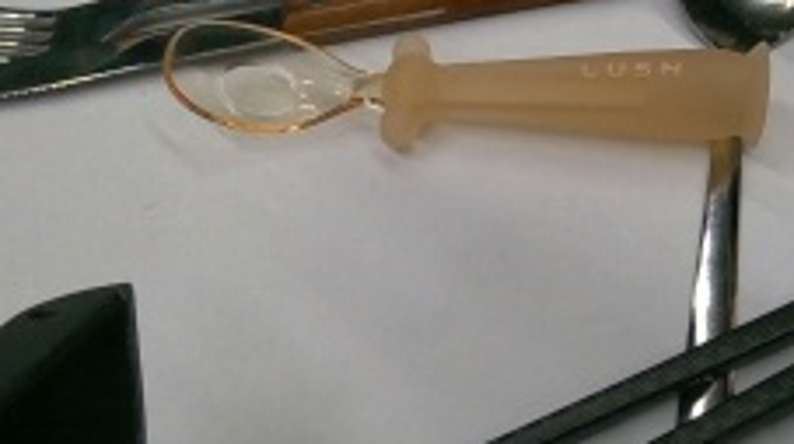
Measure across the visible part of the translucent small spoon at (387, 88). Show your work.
Real size ~ 13.7 cm
Edge pixels: (165, 77), (762, 109)
Apparent size = sqrt((762 - 165)**2 + (109 - 77)**2) = 598 px
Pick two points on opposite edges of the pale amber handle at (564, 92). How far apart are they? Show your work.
Real size ~ 7.8 cm
Edge pixels: (383, 92), (767, 92)
Apparent size = 767 - 383 = 384 px
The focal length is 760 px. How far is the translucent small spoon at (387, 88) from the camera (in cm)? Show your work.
Depth = focal length * real size / apparent size = 760 * 13.7 / 598 = 17.4 cm
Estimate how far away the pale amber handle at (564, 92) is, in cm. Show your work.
Depth = focal length * real size / apparent size = 760 * 7.8 / 384 = 15.4 cm
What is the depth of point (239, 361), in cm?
14.0
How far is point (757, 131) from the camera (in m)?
0.150
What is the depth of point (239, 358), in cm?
14.1
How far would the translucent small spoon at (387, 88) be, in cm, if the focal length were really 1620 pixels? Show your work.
Depth = focal length * real size / apparent size = 1620 * 13.7 / 598 = 37.1 cm
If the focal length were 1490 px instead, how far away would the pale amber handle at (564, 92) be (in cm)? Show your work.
Depth = focal length * real size / apparent size = 1490 * 7.8 / 384 = 30.3 cm
